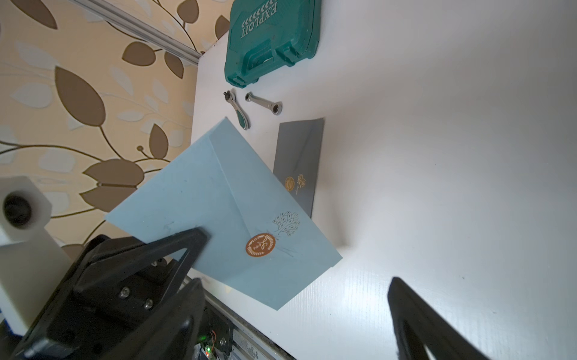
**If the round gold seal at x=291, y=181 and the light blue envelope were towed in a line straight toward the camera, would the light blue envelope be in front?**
Yes

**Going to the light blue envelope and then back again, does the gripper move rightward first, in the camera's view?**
No

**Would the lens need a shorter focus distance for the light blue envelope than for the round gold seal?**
Yes

